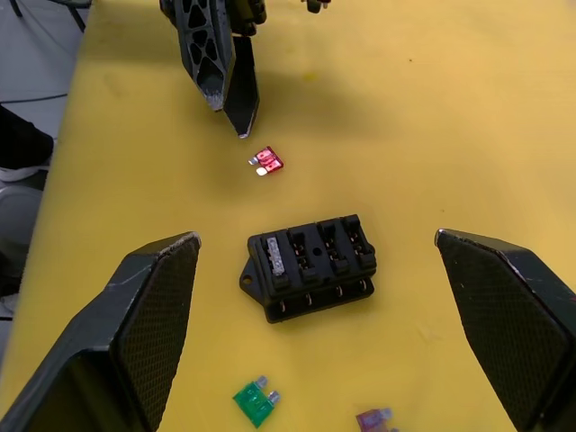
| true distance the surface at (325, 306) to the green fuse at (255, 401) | 59 mm |
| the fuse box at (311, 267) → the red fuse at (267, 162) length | 90 mm |
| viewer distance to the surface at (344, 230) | 197 mm |
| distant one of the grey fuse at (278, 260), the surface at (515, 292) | the grey fuse at (278, 260) |
